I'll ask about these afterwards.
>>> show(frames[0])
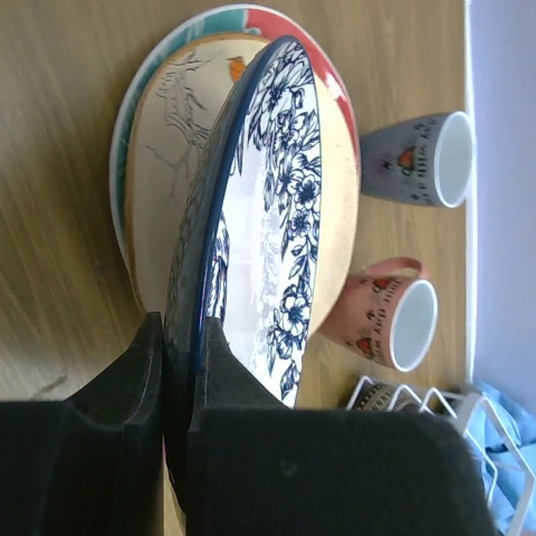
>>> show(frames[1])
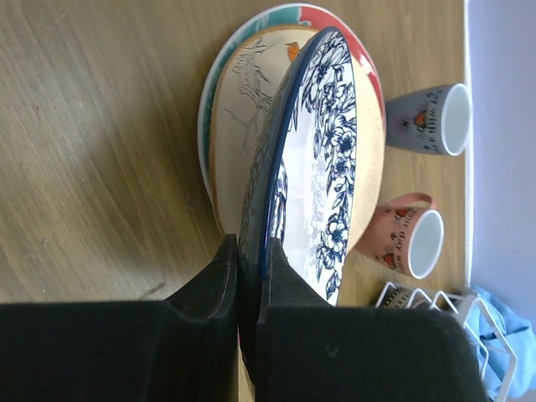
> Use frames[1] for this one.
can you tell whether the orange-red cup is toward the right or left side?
right
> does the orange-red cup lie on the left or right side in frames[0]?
right
